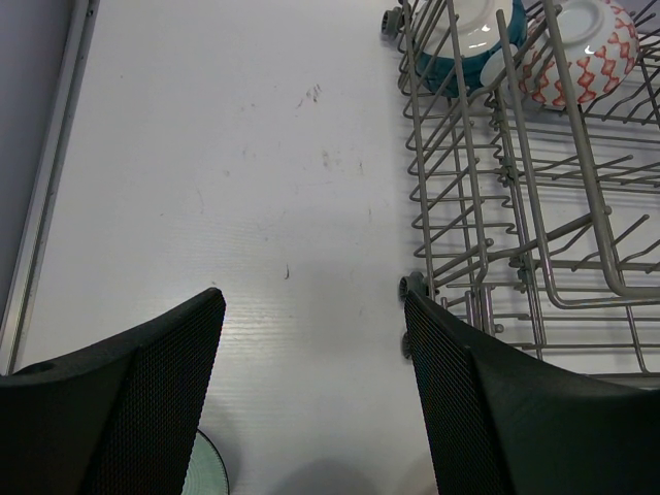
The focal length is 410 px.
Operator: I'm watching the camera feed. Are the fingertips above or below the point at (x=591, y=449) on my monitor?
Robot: above
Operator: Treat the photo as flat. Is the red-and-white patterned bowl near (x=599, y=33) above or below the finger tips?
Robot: above
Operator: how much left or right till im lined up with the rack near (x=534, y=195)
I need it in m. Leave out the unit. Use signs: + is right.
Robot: 0.120
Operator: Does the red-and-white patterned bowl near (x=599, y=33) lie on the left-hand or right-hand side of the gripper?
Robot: right
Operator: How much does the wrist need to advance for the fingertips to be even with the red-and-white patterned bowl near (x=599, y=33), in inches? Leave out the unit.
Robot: 12.9
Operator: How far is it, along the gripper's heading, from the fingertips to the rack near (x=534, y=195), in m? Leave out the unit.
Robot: 0.087
